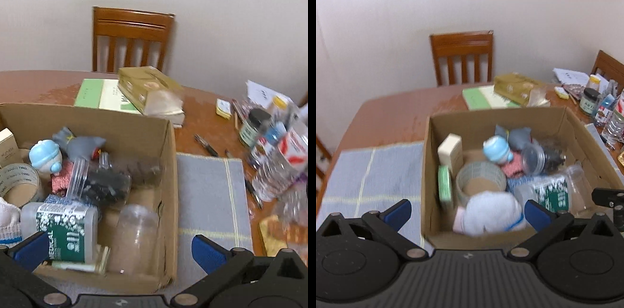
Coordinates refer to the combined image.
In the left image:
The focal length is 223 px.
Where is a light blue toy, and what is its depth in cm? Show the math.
Position in the image: (46, 156)
Edges: (39, 140), (52, 174)
Size in pixels = sqrt((52 - 39)^2 + (174 - 140)^2) = 36 px
Physical size ≈ 4.9 cm
Depth = focal length * physical size / size in pixels = 223 * 4.9 / 36 = 30.4 cm
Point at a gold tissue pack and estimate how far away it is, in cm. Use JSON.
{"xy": [149, 88], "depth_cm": 39.0}
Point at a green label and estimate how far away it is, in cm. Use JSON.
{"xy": [66, 232], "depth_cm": 22.3}
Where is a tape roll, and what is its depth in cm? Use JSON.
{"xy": [19, 182], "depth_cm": 33.2}
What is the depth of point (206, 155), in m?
0.41
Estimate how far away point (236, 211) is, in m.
0.33
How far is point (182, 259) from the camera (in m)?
0.28
